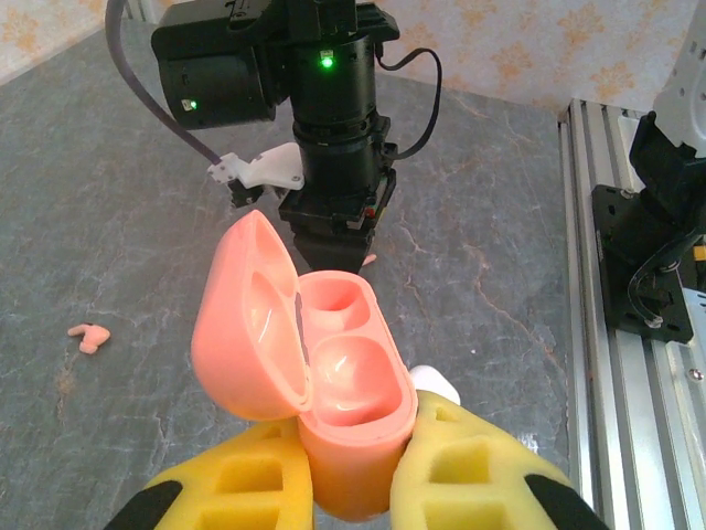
Is the open coral-pink charging case @ (332, 377) farther from the camera than the point at (63, 508), or is it the other way around?
point at (63, 508)
Depth reading at the point at (651, 88), in millimeters?
606
Does the point at (416, 170) lie farther from the camera than the point at (55, 459)? (Y/N)
Y.
Which one is farther, camera-wise: the point at (175, 448) or the point at (532, 28)?
point at (532, 28)
What's the distance from my viewpoint to the point at (19, 309), in millimeters?
344
What's the distance between the open coral-pink charging case @ (332, 377) and the point at (175, 448), in millimeters?
251
Report the point-to-point distance between the point at (416, 170) and the point at (651, 88). In millimeters, please.
391
